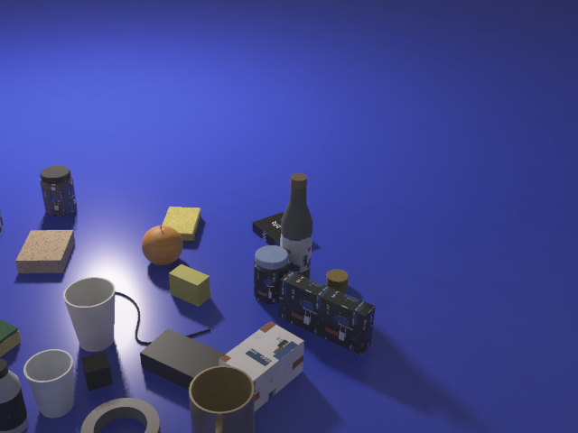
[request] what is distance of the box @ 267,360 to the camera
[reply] 40.9 inches.
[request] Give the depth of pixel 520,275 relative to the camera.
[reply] 53.9 inches.
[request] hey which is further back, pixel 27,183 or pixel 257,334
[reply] Pixel 27,183.
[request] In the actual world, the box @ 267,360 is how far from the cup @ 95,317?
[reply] 11.6 inches.
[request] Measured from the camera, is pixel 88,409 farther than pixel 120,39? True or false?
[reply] False.
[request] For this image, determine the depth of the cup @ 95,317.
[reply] 43.1 inches.
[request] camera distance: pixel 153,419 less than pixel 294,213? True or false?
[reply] True.
